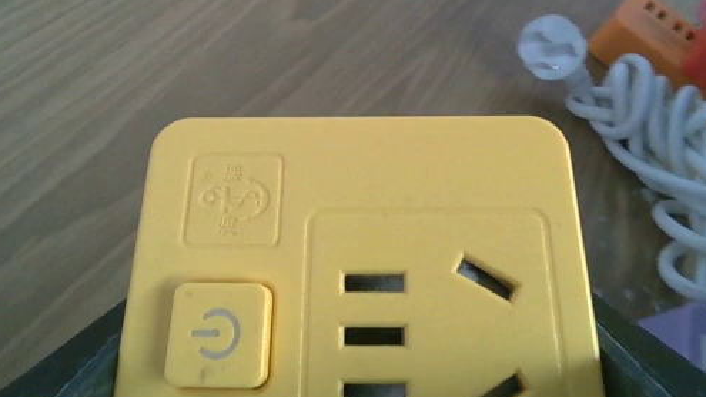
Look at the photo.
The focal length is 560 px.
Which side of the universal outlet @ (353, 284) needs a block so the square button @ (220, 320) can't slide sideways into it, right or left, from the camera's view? left
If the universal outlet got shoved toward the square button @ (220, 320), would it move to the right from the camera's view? no
